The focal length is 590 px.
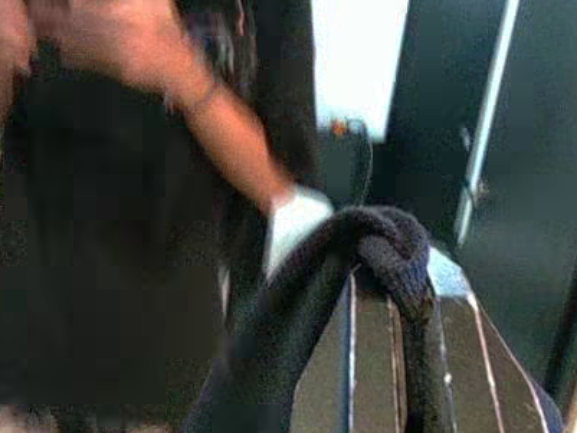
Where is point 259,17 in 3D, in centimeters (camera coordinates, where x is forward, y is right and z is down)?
(75.6, -3.7, -25.6)

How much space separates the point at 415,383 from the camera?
75mm

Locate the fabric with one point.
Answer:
(320, 312)

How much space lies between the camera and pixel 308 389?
0.072 meters

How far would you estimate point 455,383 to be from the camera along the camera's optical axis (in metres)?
0.066

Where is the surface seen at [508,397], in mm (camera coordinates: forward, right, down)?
(66, 25, 21)

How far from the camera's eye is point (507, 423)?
0.206 feet

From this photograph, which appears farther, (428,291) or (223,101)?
(223,101)

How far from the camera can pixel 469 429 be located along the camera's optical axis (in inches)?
2.40

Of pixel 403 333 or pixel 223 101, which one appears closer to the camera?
pixel 403 333

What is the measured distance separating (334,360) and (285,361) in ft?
0.116

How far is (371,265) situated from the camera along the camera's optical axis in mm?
86

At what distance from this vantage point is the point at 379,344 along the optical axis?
0.242 ft

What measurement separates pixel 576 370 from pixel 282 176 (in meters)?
0.689

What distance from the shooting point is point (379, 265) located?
0.276 feet

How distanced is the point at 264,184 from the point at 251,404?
0.685 m

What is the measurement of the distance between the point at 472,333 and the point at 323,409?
0.021 metres

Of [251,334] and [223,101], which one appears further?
[223,101]
